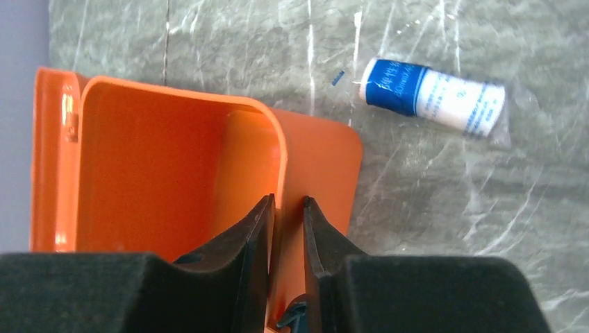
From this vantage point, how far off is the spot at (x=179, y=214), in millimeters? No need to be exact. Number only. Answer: 275
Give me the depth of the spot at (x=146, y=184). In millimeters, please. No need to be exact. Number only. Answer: 240
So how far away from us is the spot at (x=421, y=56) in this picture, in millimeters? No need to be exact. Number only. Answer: 208
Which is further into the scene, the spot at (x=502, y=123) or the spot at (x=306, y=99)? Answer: spot at (x=306, y=99)
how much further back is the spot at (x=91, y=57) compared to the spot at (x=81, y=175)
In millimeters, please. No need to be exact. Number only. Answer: 211
